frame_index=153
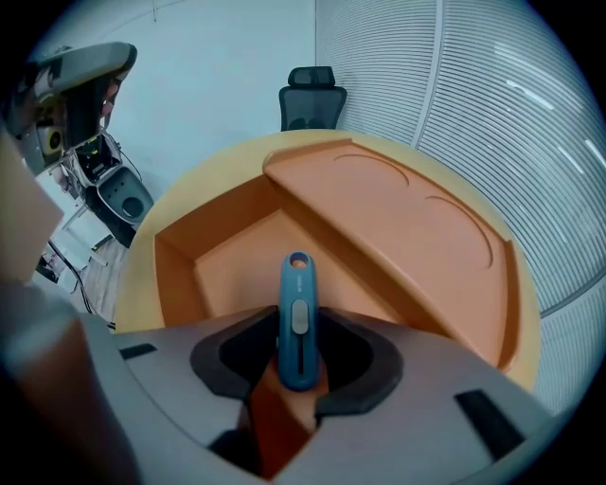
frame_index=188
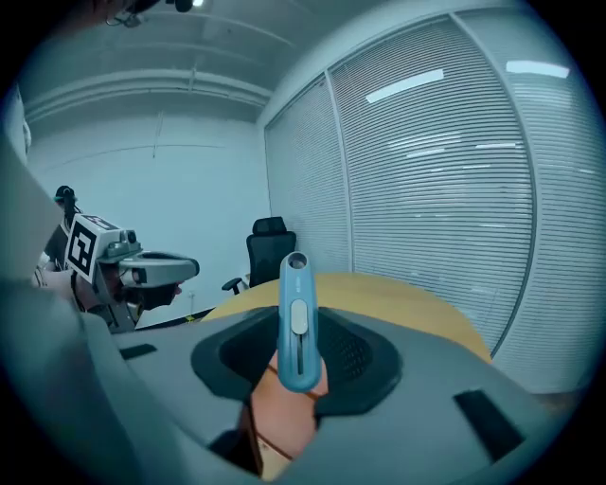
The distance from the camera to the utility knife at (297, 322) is 0.095m.
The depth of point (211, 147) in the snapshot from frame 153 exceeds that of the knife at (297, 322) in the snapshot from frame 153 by 1.095m.
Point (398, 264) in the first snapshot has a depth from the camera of 0.077m.
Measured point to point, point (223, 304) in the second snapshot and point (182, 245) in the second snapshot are 1.231m apart.
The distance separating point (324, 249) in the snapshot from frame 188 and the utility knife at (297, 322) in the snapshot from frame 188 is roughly 1.138m.
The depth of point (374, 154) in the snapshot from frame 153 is 0.163m.
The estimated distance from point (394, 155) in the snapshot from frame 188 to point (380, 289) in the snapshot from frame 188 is 0.732m.
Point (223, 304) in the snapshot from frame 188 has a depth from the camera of 0.589m.
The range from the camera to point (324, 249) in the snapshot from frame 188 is 1.216m.
